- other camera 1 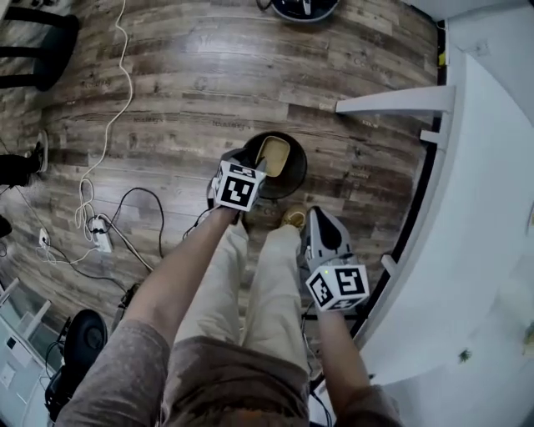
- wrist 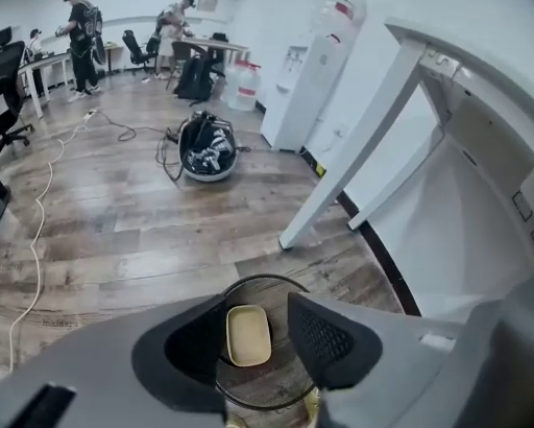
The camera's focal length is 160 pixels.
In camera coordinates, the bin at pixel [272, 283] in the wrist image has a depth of 555 mm.
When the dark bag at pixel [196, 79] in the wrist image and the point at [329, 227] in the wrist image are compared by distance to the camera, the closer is the point at [329, 227] in the wrist image.
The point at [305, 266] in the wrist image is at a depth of 648 mm.
